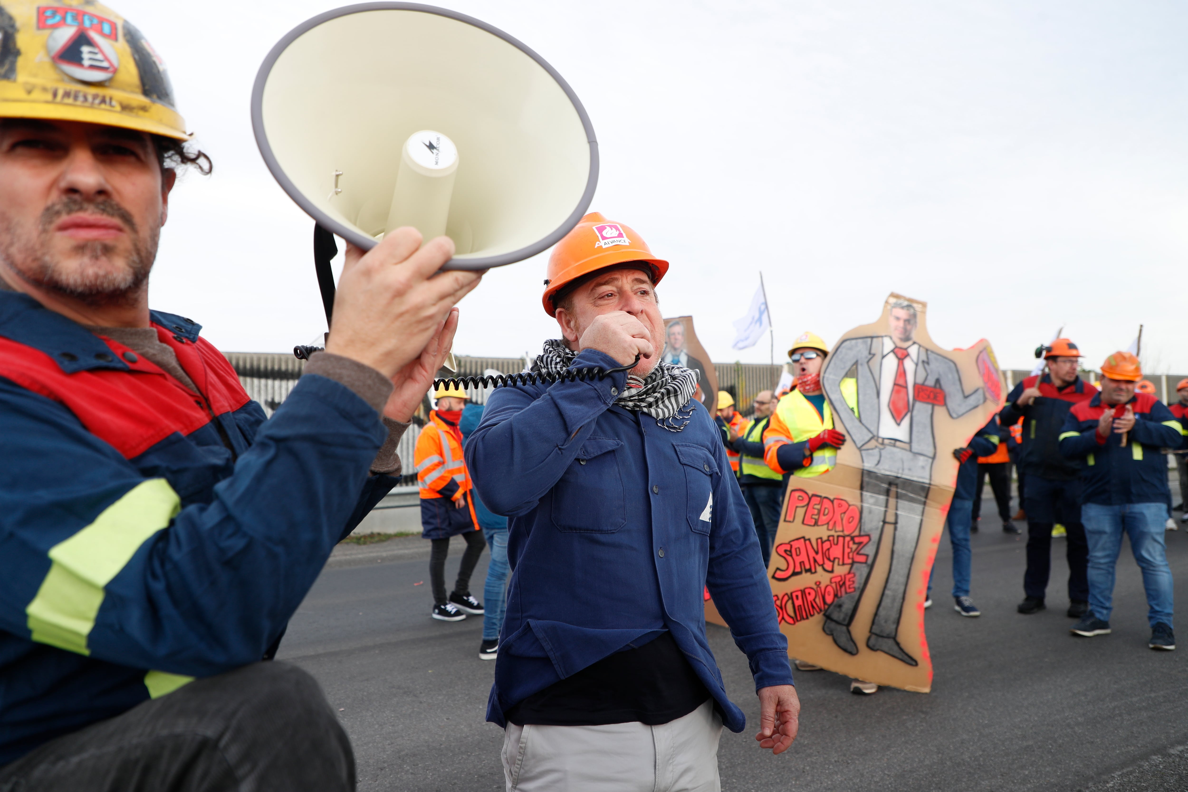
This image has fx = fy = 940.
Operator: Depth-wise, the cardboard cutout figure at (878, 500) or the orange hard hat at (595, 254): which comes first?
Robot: The orange hard hat.
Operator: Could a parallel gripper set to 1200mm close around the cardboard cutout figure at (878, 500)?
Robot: Yes.
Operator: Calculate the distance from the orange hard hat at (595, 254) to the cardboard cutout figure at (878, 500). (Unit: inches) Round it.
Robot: 107in.
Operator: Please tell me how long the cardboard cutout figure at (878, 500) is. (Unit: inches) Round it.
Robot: 72in.
